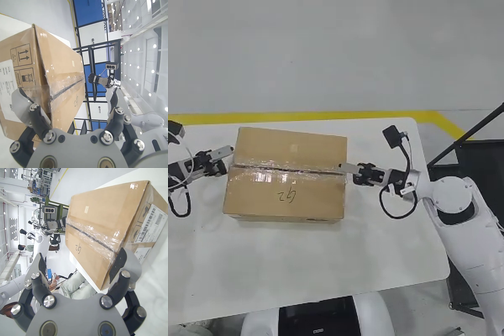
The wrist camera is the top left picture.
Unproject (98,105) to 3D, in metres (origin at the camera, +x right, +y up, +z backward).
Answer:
(0.623, -0.915, -3.339)

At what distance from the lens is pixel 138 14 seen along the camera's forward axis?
155.98 inches

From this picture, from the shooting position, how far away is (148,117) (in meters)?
0.55

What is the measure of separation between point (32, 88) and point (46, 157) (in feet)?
0.34

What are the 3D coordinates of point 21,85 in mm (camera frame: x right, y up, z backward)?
(-112, -3, -125)

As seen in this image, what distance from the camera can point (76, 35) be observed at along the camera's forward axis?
9.077 feet

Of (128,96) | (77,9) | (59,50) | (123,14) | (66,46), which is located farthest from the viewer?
(128,96)

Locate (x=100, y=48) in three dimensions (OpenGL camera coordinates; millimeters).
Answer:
(592, 1293, -2843)

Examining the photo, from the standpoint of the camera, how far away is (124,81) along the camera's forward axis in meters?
6.51

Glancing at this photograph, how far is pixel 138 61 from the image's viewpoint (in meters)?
5.24

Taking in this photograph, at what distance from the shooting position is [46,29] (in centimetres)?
127.7

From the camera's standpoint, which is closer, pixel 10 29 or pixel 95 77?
pixel 10 29

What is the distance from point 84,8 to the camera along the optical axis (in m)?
2.49

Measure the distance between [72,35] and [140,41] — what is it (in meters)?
4.75

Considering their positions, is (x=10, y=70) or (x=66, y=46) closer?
(x=10, y=70)

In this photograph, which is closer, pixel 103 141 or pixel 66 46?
pixel 103 141

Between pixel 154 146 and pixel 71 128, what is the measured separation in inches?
68.79

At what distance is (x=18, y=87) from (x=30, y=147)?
0.11m

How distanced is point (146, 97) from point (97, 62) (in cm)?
436.6

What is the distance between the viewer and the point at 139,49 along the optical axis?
5.06 meters

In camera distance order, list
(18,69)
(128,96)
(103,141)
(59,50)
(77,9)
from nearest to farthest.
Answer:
(103,141) → (18,69) → (59,50) → (77,9) → (128,96)

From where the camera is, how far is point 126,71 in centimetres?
634.9

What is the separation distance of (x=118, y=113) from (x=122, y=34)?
5.70 metres
